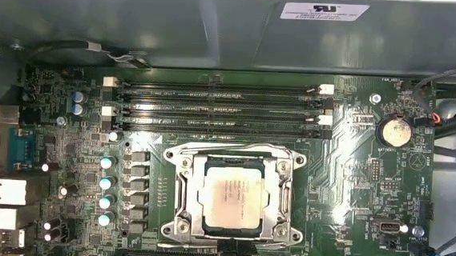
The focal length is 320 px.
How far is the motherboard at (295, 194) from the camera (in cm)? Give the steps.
Real size ≈ 28.4 cm
Edge pixels: (48, 194), (429, 194)
Size in pixels = 429 − 48 = 381 px
Depth = focal length × real size / size in pixels = 320 × 28.4 / 381 = 23.9 cm
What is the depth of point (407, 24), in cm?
12.9
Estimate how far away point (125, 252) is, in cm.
23.3
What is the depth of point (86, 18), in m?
0.148
